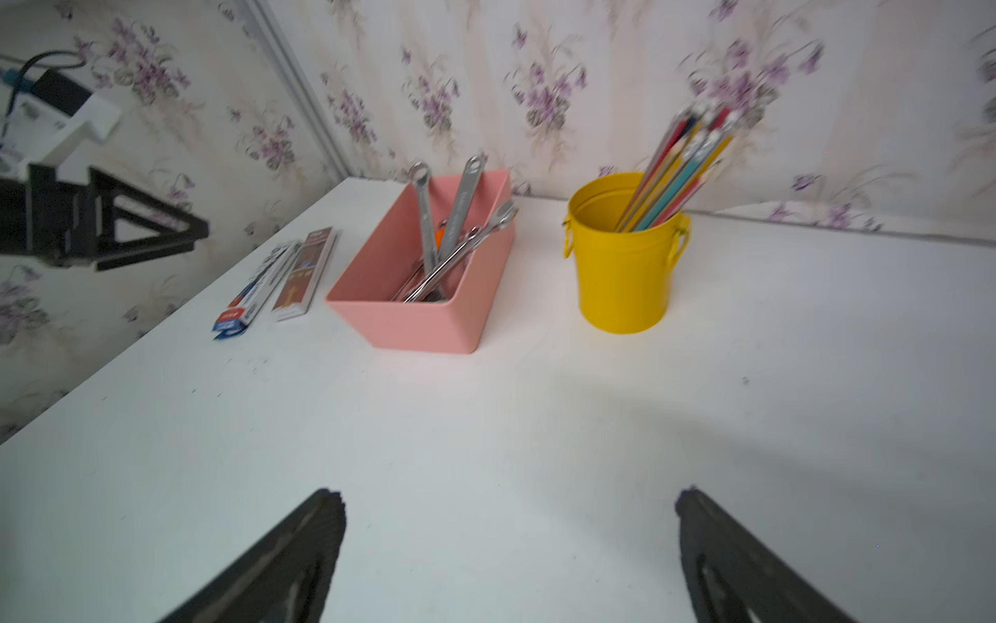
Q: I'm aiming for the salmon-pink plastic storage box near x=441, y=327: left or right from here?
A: Left.
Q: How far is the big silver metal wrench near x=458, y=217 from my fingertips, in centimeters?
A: Around 41 centimetres.
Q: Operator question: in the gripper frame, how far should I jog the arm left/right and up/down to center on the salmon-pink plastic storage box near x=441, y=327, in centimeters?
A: Left: 6 centimetres and down: 9 centimetres.
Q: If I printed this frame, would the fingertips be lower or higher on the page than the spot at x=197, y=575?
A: Higher.
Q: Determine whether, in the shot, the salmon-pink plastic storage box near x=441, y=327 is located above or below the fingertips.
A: Above.
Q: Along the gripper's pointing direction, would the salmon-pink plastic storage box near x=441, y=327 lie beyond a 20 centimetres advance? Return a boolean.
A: True
